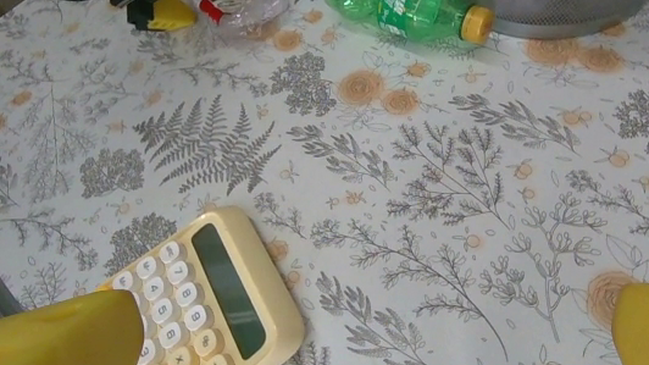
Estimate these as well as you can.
**Taking horizontal pixel position as a number rising toward the right, does the green bottle @ column 410, row 4 score lower than the calculator?**
no

**Would a sideways shift to the camera's right take the gripper away from or toward the calculator?**
away from

**A scanner reads this picture one horizontal line at a time, beginning with the bottom line. Which of the green bottle @ column 410, row 4 or the calculator does it reach first?**
the calculator

